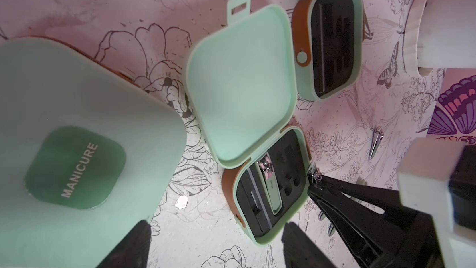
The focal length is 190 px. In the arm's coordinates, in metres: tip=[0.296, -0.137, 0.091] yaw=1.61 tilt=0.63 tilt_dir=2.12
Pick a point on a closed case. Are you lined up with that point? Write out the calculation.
Closed case: pixel (42, 88)
Going straight down, the gripper lands at: (168, 174)
Error right in the image ~ -0.065 m
Error up in the image ~ 0.067 m
Image right, in the arm's axes = (cos(yaw), sin(yaw)) = (cos(1.61), sin(1.61)) = (-0.039, 0.999)
Image up, in the arm's axes = (-sin(yaw), cos(yaw)) = (-0.999, -0.039)
Move = error right * image right + error up * image up = -0.065 * (-0.039, 0.999) + 0.067 * (-0.999, -0.039) = (-0.064, -0.068) m
Target = tip + move = (0.296, -0.137) + (-0.064, -0.068) = (0.232, -0.205) m
Distance to move = sqrt((-0.064)**2 + (-0.068)**2) = 0.093 m
Lined up (within 0.02 m)? 0.093 >= 0.02, so no
